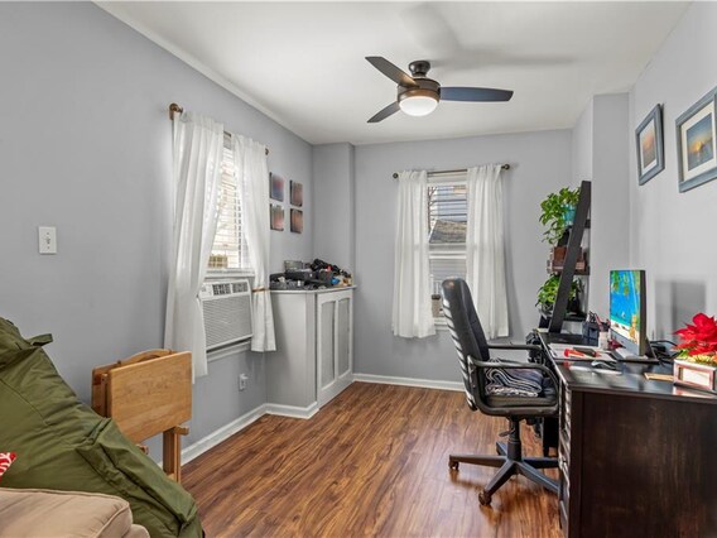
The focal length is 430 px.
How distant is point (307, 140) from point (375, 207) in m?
0.98

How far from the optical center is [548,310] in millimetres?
3545

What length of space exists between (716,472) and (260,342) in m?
2.68

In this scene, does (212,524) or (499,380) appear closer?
(212,524)

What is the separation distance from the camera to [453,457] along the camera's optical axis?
8.44ft

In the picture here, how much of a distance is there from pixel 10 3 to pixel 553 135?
3.94 m

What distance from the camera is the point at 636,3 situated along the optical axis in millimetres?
2093

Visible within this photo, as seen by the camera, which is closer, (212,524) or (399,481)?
(212,524)

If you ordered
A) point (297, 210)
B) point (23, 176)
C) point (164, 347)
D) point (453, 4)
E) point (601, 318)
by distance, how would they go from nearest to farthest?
1. point (23, 176)
2. point (453, 4)
3. point (164, 347)
4. point (601, 318)
5. point (297, 210)

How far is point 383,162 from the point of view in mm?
4480

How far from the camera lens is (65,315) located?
6.33 ft

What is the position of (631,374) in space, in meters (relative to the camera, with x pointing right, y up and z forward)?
(1.19, -0.46, 1.89)

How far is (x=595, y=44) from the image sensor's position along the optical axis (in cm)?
249

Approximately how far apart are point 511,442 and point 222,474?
1.68 metres

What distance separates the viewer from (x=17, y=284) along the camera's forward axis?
1.73 meters

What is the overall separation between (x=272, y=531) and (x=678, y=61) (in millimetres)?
3076

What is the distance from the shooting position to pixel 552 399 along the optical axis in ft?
7.42

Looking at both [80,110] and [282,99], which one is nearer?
[80,110]

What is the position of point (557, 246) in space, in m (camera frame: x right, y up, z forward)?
(1.58, 0.18, 3.45)

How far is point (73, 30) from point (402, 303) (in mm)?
3264

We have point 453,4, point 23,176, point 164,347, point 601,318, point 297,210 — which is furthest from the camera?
point 297,210

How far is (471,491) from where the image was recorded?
92.0 inches

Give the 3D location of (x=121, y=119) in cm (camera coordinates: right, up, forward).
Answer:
(-123, 78, 222)
